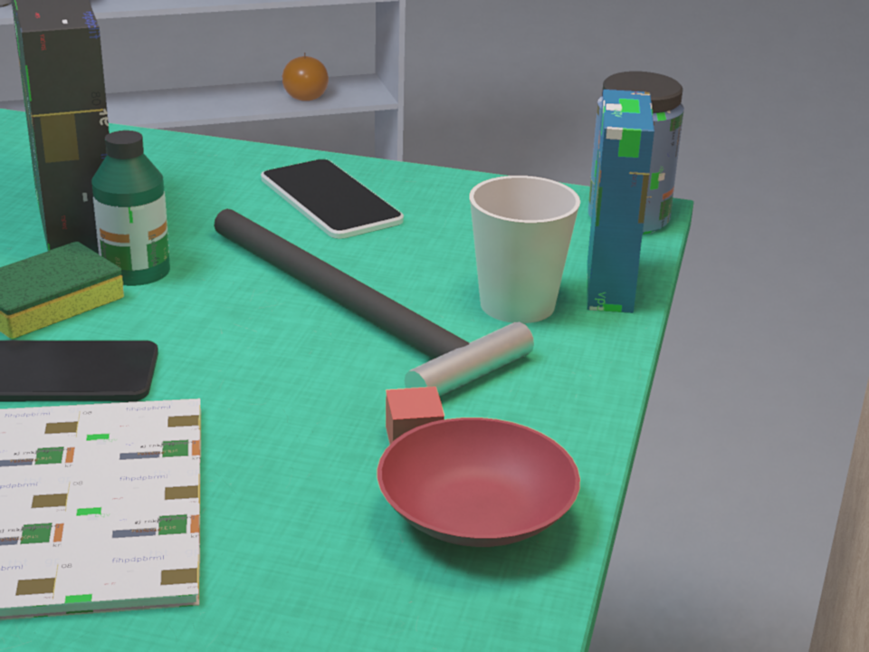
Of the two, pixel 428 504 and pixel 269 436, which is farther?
pixel 269 436

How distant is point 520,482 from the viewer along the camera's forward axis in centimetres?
91.9

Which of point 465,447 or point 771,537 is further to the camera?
point 771,537

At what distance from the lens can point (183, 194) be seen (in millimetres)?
1313

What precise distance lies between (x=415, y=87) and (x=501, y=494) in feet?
9.527

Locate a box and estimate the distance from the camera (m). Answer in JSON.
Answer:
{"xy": [63, 112], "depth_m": 1.121}

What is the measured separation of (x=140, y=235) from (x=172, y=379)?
0.161 metres

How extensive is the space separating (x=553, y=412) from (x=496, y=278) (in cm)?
14.2

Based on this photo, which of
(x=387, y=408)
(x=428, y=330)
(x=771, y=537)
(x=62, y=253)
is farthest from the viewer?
(x=771, y=537)

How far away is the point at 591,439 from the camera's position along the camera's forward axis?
975 millimetres

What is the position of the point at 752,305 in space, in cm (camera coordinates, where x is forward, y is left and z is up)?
(270.5, -62.5, 4.0)

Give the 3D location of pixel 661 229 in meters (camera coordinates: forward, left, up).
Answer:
(1.276, -0.210, 0.089)

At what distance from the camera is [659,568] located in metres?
2.007

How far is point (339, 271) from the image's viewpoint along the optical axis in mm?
1131

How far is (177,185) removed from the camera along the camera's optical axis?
4.364ft

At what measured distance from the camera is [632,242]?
1103mm

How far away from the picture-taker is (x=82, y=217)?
117.1 centimetres

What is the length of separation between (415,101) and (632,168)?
8.517 ft

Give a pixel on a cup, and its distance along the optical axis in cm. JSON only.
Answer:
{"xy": [521, 246], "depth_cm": 107.1}
